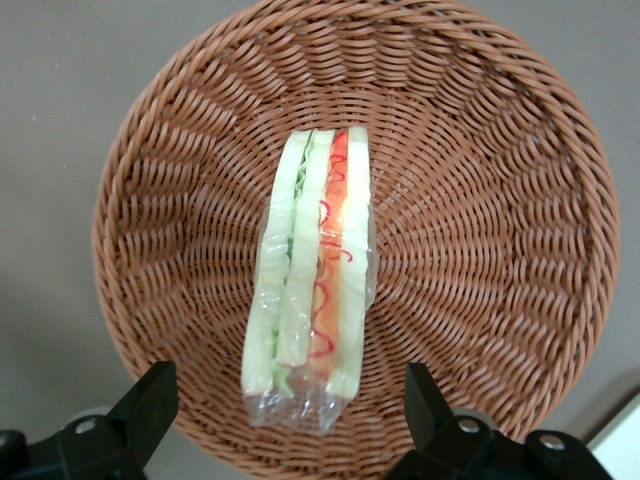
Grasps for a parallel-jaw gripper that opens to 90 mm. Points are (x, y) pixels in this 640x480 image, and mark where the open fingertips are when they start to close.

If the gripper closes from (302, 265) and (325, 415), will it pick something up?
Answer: No

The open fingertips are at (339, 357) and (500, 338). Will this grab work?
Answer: No

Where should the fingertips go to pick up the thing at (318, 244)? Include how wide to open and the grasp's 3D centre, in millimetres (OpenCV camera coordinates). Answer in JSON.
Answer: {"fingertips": [[224, 320], [391, 296]], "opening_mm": 76, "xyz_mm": [-7, 28, 173]}

